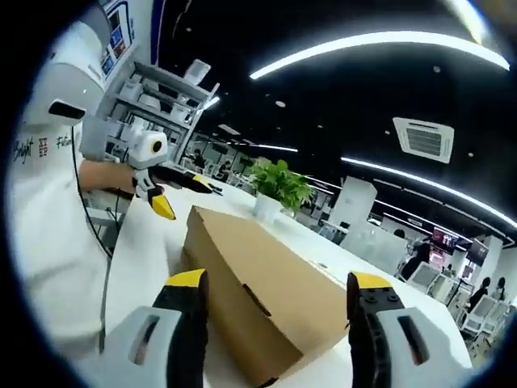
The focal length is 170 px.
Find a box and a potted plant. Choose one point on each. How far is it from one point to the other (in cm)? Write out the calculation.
Box: pixel (277, 313), depth ≈ 11.2 cm
Potted plant: pixel (280, 187), depth ≈ 86.1 cm
Gap in the image plane ≈ 14.4 cm
Depth gap = 86.1 - 11.2 = 74.9 cm
Distance = sqrt(gap in the image plane^2 + depth gap^2) = sqrt(14.4^2 + 74.9^2) = 76.3 cm
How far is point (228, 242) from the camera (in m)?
0.211
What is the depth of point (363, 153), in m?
3.525
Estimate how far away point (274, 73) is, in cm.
231.9
